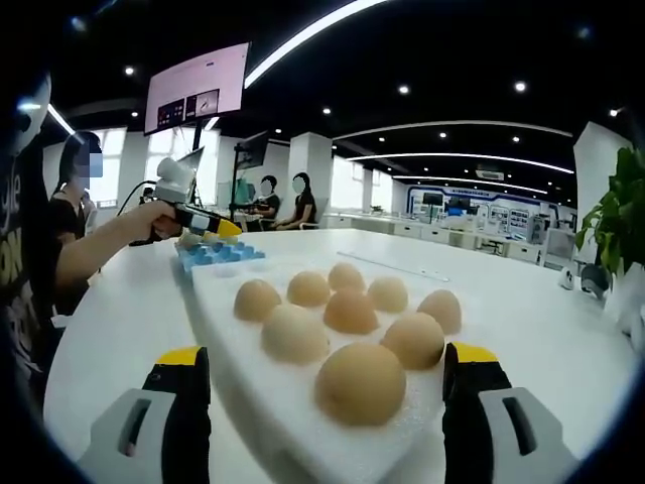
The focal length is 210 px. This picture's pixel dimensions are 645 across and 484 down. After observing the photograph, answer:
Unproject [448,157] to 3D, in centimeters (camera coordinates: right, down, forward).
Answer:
(339.3, -254.7, 474.5)

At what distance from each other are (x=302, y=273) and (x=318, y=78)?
346.8 cm

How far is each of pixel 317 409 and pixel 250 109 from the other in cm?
452.6

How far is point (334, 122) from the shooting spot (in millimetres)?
3899

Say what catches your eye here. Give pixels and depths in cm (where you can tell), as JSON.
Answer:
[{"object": "tabletop", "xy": [524, 312]}, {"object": "white tray", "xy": [262, 393], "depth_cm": 8.2}]

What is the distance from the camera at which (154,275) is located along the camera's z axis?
28.0cm

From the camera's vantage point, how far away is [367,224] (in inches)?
127.33

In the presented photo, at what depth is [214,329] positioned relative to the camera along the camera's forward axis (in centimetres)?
13.4

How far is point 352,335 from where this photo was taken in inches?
5.38

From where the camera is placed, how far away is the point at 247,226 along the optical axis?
227.0 cm

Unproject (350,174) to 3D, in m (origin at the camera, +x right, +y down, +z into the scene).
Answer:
(0.703, -2.151, 5.789)

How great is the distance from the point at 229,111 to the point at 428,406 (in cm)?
96.6

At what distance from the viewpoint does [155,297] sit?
209mm

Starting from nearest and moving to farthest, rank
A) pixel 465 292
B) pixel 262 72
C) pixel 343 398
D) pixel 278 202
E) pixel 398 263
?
pixel 343 398
pixel 465 292
pixel 398 263
pixel 262 72
pixel 278 202

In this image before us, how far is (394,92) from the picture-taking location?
2590 millimetres

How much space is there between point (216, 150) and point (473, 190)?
23.473 feet

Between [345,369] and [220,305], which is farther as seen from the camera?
[220,305]

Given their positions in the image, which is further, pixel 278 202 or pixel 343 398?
pixel 278 202
